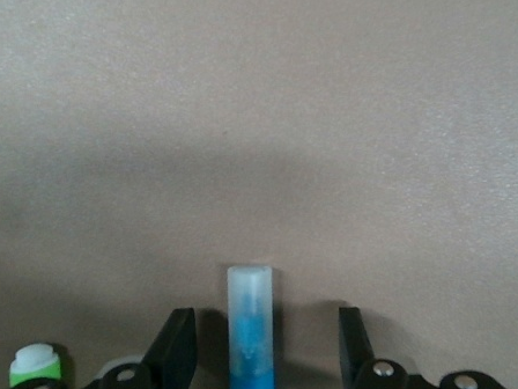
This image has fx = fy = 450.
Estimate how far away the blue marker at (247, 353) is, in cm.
15.3
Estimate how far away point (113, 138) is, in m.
0.161
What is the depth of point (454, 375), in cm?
10.9
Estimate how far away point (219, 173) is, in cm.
15.9
